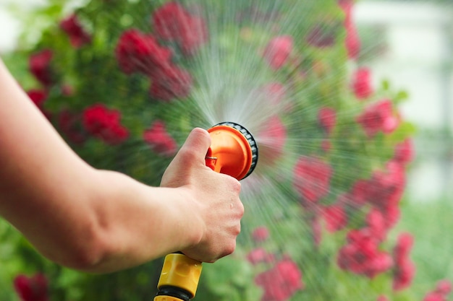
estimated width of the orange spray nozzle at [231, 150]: 1.9 inches
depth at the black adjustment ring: 30.1 inches
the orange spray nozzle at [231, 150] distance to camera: 29.5 inches
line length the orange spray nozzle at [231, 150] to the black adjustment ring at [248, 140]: 0.8 inches
